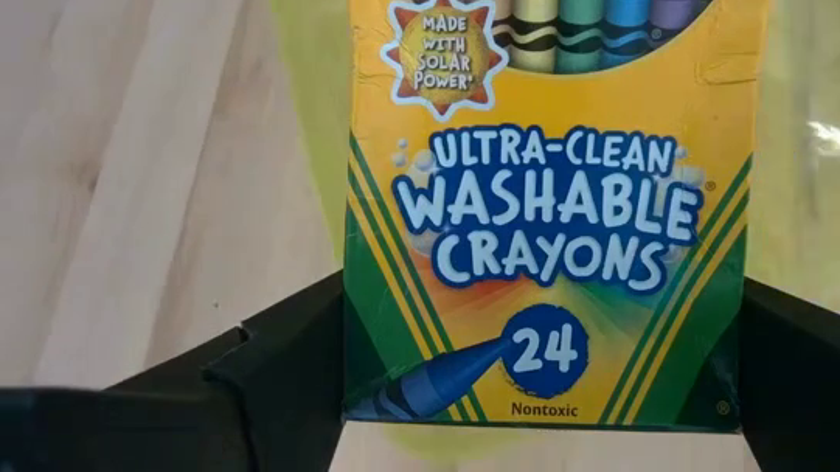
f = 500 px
Distance, please: fingertips to the yellow-green crayon box at (551, 179). Give it in centimeters. Number only. Answer: 3.2
